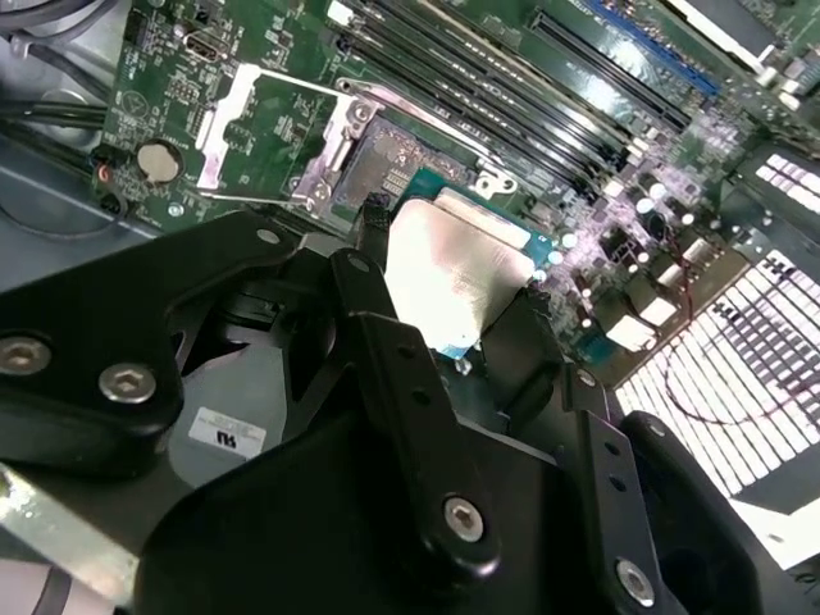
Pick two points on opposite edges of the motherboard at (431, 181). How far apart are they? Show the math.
True size ≈ 32.5 cm
Opposite edges: (114, 181), (741, 181)
Size in pixels = 741 - 114 = 627 px
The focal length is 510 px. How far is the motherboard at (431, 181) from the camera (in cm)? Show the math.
Depth = focal length × true size / size in pixels = 510 × 32.5 / 627 = 26.4 cm
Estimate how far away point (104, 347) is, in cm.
6.3
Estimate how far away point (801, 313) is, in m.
0.215
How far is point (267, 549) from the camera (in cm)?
5.6
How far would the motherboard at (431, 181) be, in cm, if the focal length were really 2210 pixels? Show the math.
Depth = focal length × true size / size in pixels = 2210 × 32.5 / 627 = 114.6 cm
